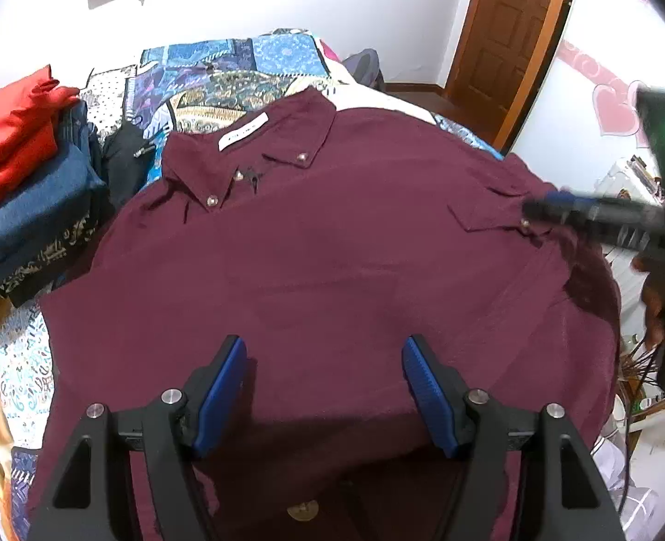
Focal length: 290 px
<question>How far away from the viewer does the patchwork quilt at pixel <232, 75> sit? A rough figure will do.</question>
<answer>roughly 34 centimeters</answer>
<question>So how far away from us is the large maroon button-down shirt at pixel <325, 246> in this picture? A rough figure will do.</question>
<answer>roughly 17 centimeters</answer>
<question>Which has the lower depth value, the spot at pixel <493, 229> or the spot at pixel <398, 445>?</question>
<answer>the spot at pixel <398, 445></answer>
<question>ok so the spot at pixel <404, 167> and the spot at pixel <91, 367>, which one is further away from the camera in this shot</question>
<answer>the spot at pixel <404, 167></answer>
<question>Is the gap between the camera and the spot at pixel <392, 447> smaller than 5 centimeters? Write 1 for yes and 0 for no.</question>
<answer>0</answer>
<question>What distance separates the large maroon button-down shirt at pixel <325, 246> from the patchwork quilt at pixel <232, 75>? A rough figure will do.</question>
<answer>roughly 36 centimeters</answer>
